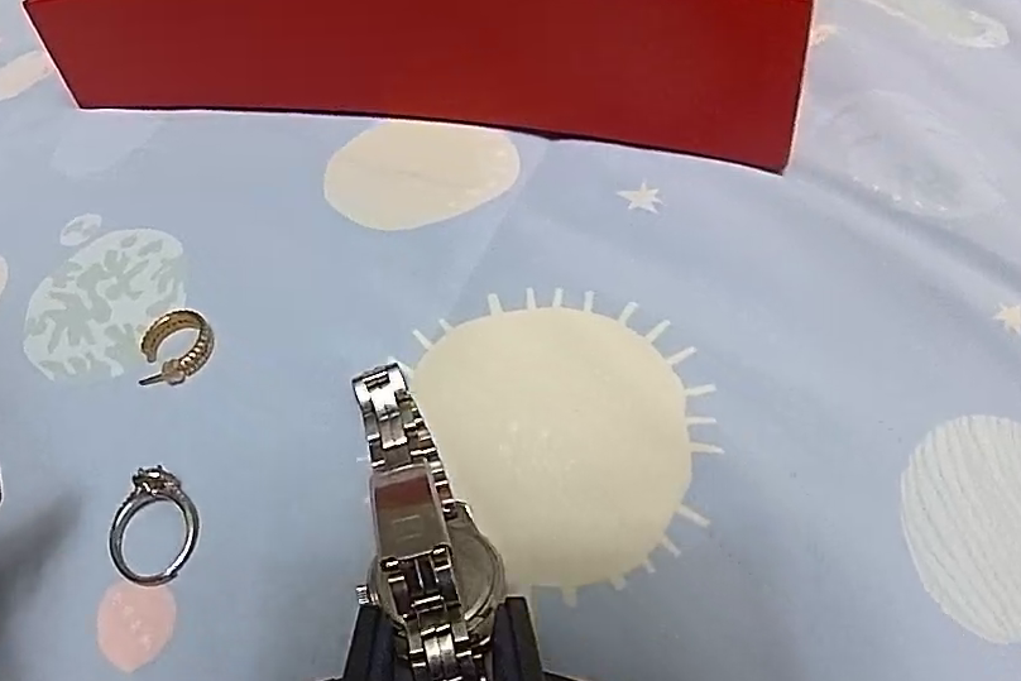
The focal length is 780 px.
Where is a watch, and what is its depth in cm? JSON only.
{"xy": [435, 575], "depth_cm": 12.3}
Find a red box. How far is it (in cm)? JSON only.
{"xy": [210, 5], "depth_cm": 18.8}
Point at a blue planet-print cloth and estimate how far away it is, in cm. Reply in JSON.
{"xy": [990, 473], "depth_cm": 12.7}
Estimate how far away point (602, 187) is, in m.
0.180
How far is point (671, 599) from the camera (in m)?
0.127
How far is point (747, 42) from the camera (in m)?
0.145
